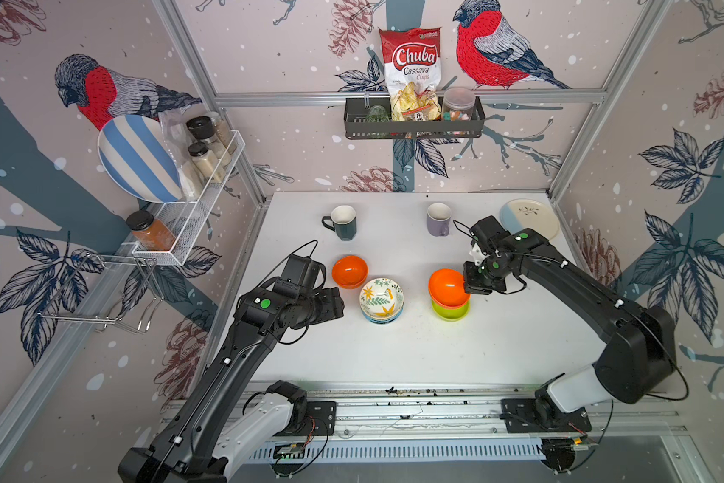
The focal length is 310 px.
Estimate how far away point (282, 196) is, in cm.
125.1
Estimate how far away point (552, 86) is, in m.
0.96
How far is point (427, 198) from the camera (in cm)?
123.4
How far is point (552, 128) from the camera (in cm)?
108.0
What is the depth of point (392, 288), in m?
0.89
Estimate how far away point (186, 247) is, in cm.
69.3
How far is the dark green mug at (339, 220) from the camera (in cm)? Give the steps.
Real size ≈ 10.6 cm
Edges: (339, 204), (339, 236)
Apparent size = 236 − 204 = 32 px
Distance = focal length × real size / apparent size = 310 × 10.6 / 32 = 102.7 cm
